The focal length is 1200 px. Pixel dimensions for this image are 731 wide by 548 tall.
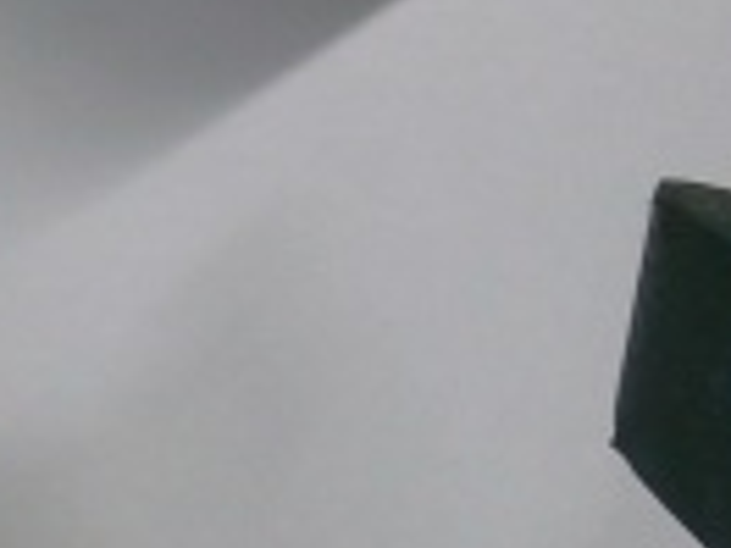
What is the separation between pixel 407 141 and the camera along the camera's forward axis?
19.0 centimetres

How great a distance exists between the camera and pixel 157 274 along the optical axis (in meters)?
0.160

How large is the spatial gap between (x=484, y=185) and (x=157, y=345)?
6.2 centimetres

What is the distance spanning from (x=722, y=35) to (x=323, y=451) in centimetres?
12.3

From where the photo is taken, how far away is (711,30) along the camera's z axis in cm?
23.2

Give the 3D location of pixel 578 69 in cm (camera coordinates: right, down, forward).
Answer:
(3.4, -3.5, 21.3)

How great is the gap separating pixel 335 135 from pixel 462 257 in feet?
0.088

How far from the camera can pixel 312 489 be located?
0.150 metres

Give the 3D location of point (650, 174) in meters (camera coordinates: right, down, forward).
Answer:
(0.044, -0.016, 0.205)

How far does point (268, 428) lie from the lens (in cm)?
15.2

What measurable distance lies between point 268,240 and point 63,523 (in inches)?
2.06

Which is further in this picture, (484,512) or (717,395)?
(484,512)

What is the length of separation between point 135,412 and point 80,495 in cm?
1.3

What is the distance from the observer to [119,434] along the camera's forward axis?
14.4 centimetres

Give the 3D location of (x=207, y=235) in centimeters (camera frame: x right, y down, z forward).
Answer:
(-2.2, -0.5, 16.6)

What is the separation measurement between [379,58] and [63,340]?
77 millimetres

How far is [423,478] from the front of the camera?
0.157 meters

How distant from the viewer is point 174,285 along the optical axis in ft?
0.523

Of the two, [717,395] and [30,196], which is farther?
[30,196]

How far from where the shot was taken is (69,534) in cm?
13.5
